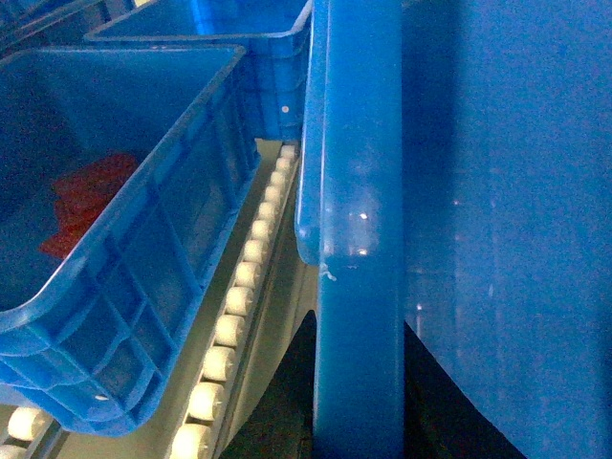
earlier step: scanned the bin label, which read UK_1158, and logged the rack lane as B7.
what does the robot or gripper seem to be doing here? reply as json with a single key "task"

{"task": "handling blue bins on a roller rack"}

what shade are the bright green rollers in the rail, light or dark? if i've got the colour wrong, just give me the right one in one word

cream

what is distance of the surface at (x=497, y=215) to the camera

About 8.7 inches.

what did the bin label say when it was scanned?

the bin label read UK_1158.

Which one is closer to the lens, the surface at (x=530, y=338) or the surface at (x=292, y=408), in this image?

The surface at (x=292, y=408).

Between the blue crate at (x=105, y=239) and the surface at (x=274, y=207), which is further from where the shot was taken?

The surface at (x=274, y=207).

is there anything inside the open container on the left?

yes, something reddish-brown

What's the z-distance of the shelf rollers at (x=234, y=316) from the camera?

About 15.4 inches.

